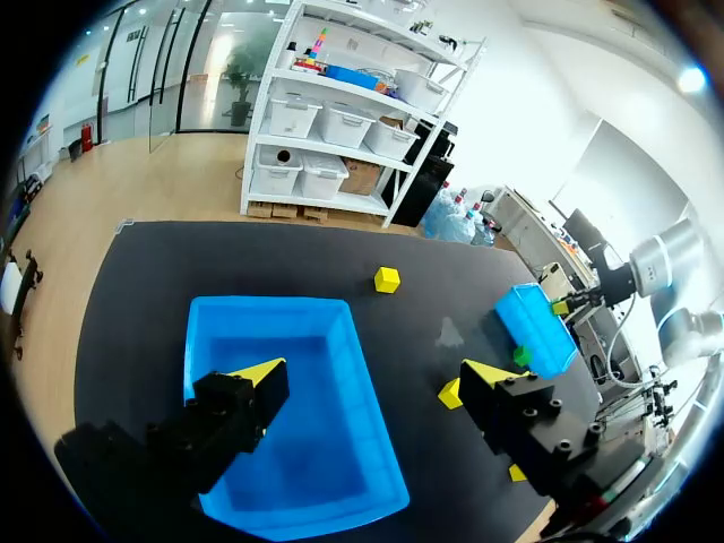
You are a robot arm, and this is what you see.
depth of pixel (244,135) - 2.2 metres
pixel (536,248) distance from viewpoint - 2.6 metres
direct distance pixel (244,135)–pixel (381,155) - 2.1 metres
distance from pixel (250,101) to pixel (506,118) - 3.0 metres
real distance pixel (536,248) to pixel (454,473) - 3.2 metres
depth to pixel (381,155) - 1.4 metres
